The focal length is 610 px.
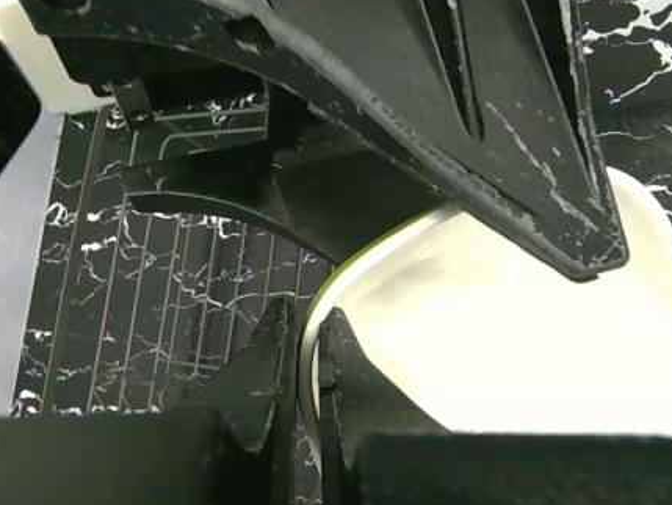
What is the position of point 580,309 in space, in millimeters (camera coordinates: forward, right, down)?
(166, 66, 15)

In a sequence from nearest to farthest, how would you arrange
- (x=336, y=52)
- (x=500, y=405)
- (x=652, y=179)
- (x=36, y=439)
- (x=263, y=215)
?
(x=36, y=439), (x=336, y=52), (x=500, y=405), (x=263, y=215), (x=652, y=179)

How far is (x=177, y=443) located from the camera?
0.033 metres

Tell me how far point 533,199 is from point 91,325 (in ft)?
1.907

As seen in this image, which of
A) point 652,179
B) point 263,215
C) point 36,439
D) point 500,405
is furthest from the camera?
point 652,179

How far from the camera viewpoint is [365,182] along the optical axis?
19.7 centimetres

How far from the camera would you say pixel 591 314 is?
0.547 feet

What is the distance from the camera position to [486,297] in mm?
162

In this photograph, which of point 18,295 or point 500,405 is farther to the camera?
point 18,295

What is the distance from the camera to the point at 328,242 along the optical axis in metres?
0.189

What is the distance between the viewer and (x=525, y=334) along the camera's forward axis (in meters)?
0.167

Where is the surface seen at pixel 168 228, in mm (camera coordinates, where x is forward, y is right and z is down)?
(589, -163, -24)

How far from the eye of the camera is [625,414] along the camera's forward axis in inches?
6.82

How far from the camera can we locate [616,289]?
0.165 m

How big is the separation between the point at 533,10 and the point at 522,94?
19mm

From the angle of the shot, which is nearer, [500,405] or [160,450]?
[160,450]

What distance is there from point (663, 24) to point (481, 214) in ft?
1.282

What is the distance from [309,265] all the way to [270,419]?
1.414 ft

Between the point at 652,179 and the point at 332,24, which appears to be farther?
the point at 652,179

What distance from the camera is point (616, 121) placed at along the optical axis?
1.374ft

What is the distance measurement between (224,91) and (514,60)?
0.104 meters

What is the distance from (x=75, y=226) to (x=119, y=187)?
6.9cm

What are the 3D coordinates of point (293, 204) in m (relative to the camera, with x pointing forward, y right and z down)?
(0.193, -0.013, -0.015)
